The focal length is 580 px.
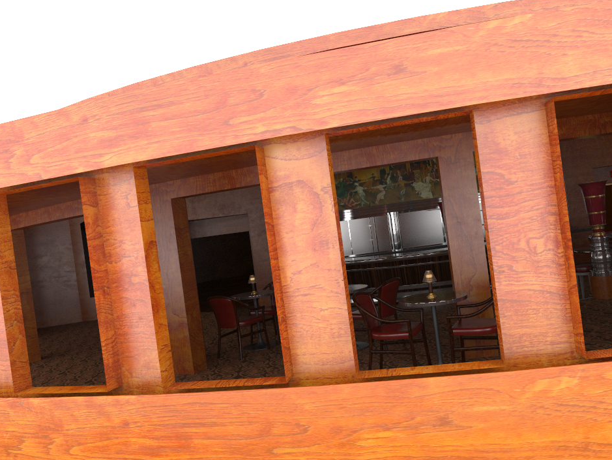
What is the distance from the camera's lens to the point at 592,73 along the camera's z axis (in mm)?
3069

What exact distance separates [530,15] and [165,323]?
286 centimetres

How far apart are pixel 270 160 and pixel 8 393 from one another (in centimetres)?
276

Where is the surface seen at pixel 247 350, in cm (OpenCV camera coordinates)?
(-78, 159, 765)

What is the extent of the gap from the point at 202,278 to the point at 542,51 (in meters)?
25.1

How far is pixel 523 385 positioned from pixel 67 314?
1238 cm

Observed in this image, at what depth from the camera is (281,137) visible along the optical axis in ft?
11.7

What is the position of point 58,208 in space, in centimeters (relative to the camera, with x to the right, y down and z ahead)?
(-330, -29, 769)

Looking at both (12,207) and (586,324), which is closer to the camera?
(586,324)

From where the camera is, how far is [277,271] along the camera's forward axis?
357cm

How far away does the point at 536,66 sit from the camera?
310 cm

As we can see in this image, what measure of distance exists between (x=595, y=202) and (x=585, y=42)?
18.1ft

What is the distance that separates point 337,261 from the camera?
3.53 m

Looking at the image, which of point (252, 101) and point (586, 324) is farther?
point (586, 324)

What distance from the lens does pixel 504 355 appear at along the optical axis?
337 centimetres

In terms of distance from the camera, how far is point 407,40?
10.5 feet

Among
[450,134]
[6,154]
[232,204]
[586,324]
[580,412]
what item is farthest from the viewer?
[232,204]

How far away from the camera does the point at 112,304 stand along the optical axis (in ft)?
13.1

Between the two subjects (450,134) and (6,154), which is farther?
(450,134)

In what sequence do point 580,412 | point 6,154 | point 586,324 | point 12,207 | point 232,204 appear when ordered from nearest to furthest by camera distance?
point 580,412
point 6,154
point 586,324
point 12,207
point 232,204

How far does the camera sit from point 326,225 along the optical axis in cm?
353

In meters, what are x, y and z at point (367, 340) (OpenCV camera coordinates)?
(0.78, 1.39, 7.30)

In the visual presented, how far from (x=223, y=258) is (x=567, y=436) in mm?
25377
